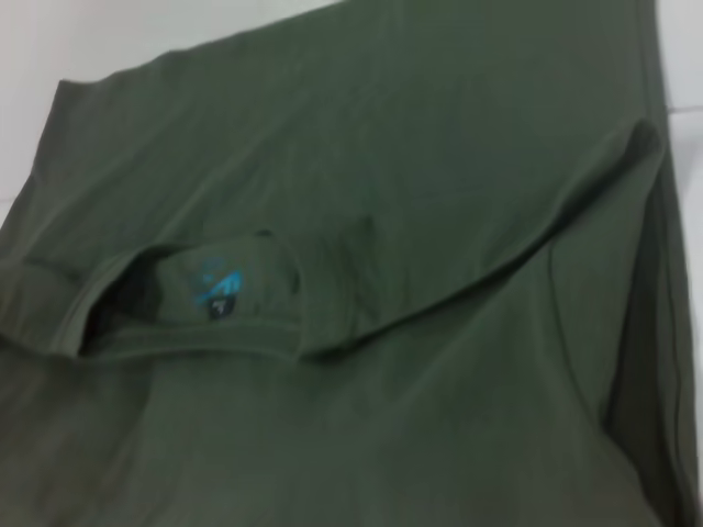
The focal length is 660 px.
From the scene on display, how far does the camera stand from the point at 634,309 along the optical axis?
11.78 inches

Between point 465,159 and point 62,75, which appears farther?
point 62,75

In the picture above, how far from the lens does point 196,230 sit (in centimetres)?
46.6

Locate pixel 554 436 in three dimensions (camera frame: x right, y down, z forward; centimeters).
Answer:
(8.3, 7.2, 28.3)

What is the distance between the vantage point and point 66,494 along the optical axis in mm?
387

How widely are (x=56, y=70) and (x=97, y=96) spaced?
11.1 cm

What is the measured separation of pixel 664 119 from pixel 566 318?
0.124 meters

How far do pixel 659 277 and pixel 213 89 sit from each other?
38.8 centimetres

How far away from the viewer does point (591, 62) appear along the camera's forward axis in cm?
38.8

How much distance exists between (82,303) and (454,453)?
0.902 feet

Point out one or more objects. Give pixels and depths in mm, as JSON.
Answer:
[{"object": "tag", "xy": [221, 292], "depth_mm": 420}, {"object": "shirt", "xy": [386, 166], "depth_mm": 416}]

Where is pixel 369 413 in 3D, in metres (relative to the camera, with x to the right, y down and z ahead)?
(0.006, 0.073, 0.327)

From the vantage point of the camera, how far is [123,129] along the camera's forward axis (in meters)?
0.584

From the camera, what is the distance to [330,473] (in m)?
0.319

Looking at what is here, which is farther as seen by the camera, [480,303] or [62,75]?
[62,75]

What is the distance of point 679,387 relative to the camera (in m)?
0.274

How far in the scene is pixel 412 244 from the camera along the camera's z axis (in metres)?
0.373

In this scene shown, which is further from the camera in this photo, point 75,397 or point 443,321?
point 75,397
